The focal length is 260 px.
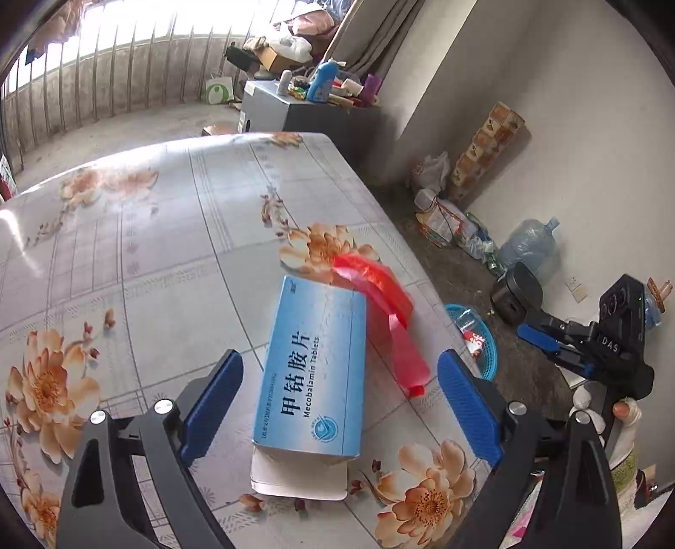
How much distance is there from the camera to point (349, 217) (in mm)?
328

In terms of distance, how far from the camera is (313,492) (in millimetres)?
133

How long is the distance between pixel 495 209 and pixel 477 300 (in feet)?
2.394

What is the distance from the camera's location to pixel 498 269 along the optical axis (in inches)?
50.06

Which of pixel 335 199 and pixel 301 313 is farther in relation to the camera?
pixel 335 199

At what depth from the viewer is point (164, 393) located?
0.143 meters

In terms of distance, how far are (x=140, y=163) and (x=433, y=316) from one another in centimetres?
42.9

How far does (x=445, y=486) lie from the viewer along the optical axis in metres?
0.158

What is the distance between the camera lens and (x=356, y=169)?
1386mm

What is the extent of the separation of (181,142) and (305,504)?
0.459m

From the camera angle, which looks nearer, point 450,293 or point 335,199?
point 335,199

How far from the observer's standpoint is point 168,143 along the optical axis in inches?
11.74

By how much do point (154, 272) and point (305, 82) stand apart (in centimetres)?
111.0

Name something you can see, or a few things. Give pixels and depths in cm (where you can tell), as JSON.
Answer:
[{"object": "flowered table", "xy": [137, 236], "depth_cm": 20.6}, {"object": "grey cabinet", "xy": [295, 113], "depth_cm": 81.0}, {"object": "water jug", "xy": [529, 245]}, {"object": "rice cooker", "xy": [518, 292], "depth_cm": 96.7}, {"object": "blue medicine box", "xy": [314, 368], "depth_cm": 16.4}, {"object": "red plastic wrapper", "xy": [382, 313], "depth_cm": 22.7}]

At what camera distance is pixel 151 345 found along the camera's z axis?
159mm

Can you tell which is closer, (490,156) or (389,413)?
(389,413)

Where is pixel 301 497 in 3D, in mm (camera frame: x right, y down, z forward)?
(-25, 149, 127)

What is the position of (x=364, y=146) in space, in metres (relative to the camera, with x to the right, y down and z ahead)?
(0.143, -0.690, 1.286)
